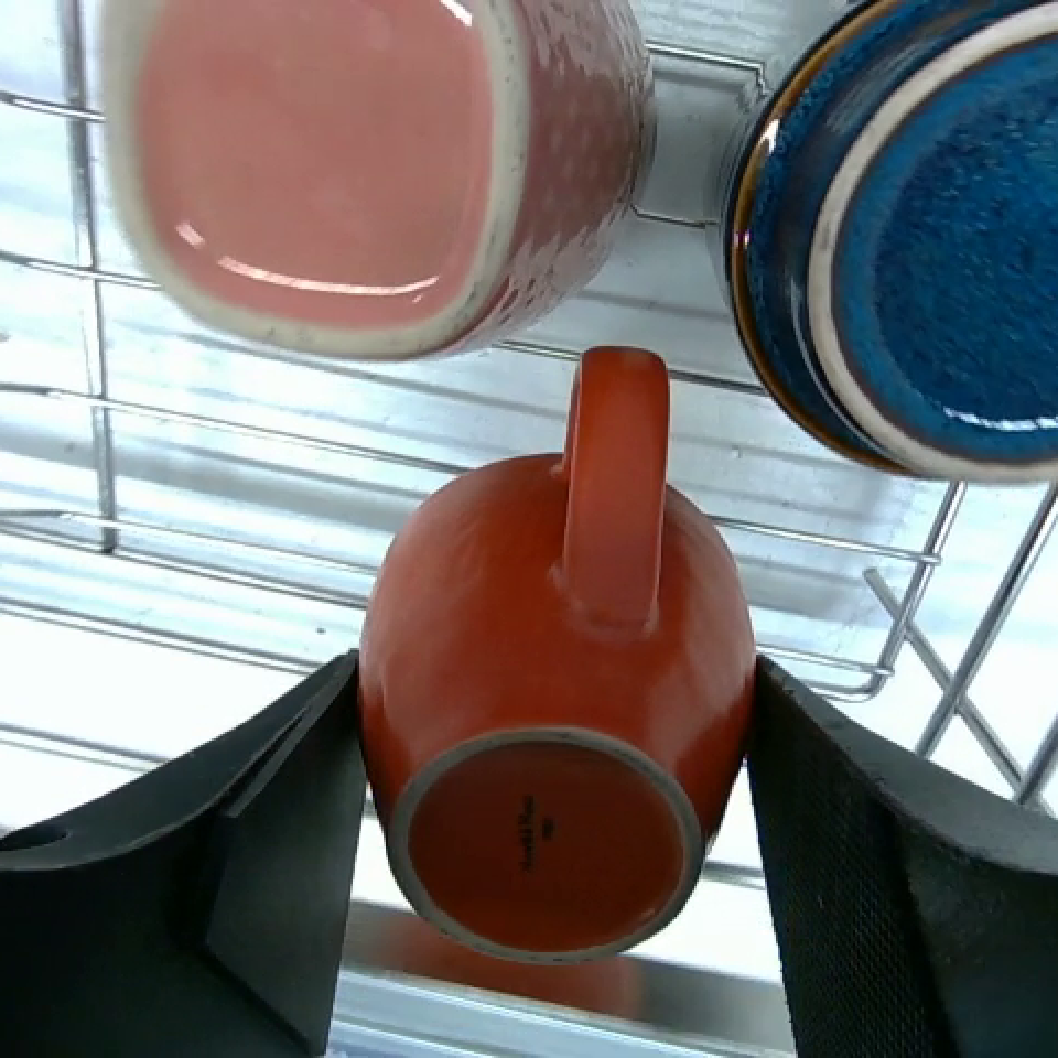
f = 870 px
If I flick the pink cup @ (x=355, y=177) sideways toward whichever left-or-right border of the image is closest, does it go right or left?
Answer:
Left.
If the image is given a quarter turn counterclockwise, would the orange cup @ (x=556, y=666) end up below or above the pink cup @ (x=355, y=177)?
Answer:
Above.
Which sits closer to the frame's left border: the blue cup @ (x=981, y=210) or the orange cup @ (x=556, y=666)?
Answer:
The orange cup.
